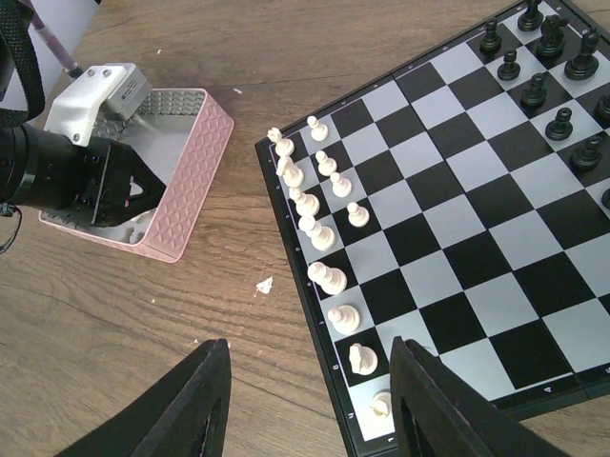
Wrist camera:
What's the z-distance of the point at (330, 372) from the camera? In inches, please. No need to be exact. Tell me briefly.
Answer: The depth of the point at (330, 372) is 10 in.
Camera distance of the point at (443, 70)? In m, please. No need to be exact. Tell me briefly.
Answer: Measured from the camera, the point at (443, 70) is 0.31 m away.
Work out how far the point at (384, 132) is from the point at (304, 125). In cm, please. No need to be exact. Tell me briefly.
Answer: The estimated distance from the point at (304, 125) to the point at (384, 132) is 8 cm.
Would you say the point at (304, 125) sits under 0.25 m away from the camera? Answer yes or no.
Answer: no
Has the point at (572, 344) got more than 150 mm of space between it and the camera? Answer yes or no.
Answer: yes
